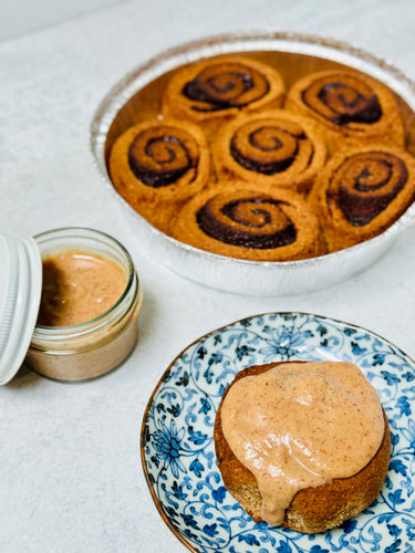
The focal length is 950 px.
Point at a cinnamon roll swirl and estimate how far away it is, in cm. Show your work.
Location: (249, 223)
Edges: (178, 216), (318, 230)
Size in the image = sqrt((318 - 178)^2 + (230 - 216)^2) = 141 px
True size: about 7.4 cm
Depth = focal length * true size / size in the image = 950 * 7.4 / 141 = 49.9 cm
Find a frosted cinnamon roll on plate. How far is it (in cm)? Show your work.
Location: (302, 442)
Edges: (222, 398), (380, 487)
Size in the image = sqrt((380 - 222)^2 + (487 - 398)^2) = 181 px
True size: about 7.6 cm
Depth = focal length * true size / size in the image = 950 * 7.6 / 181 = 39.9 cm
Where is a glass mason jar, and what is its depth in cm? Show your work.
Location: (96, 332)
Edges: (78, 381), (100, 231)
Size in the image = sqrt((100 - 78)^2 + (381 - 231)^2) = 152 px
True size: about 7.1 cm
Depth = focal length * true size / size in the image = 950 * 7.1 / 152 = 44.4 cm
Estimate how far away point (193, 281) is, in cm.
50.4
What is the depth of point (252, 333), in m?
0.46
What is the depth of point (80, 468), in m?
0.43
